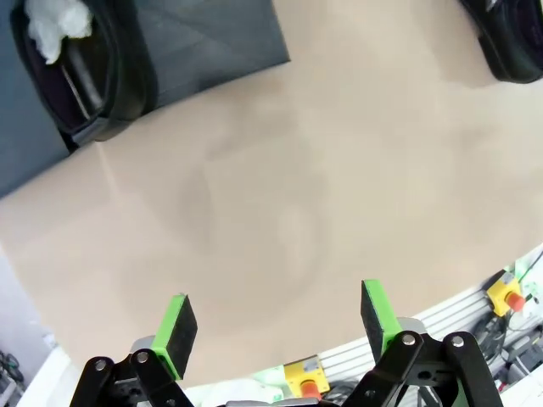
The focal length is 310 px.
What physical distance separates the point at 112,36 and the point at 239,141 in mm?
188

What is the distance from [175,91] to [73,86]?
0.09m

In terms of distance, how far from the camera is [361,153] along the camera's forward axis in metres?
0.34

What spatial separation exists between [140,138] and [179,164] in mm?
54

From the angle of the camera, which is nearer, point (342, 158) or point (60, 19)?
point (60, 19)

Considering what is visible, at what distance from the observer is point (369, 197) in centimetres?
35.4

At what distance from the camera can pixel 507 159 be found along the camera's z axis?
1.169ft

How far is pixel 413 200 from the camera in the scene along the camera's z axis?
1.180 ft

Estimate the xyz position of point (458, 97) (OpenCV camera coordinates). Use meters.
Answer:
(0.239, -0.142, 0.328)

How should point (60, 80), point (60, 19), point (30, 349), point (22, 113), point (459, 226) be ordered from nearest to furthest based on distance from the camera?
point (60, 19) → point (60, 80) → point (22, 113) → point (459, 226) → point (30, 349)

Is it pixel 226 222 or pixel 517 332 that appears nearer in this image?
pixel 226 222

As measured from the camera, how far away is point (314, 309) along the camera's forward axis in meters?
0.39

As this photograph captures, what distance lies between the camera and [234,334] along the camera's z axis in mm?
391

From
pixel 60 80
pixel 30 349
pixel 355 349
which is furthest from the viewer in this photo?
pixel 30 349

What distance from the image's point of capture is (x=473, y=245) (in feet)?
1.27

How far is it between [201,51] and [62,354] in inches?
71.39

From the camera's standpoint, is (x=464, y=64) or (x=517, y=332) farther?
(x=517, y=332)

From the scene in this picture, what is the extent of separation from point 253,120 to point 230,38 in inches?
4.00

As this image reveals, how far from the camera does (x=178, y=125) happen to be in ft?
1.03

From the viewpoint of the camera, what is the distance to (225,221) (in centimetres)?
34.8

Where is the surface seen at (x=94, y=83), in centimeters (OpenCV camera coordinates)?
(-13.9, -9.7, 19.8)

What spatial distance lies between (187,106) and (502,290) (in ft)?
2.29

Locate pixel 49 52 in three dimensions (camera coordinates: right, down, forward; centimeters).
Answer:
(-16.9, -11.9, 16.7)
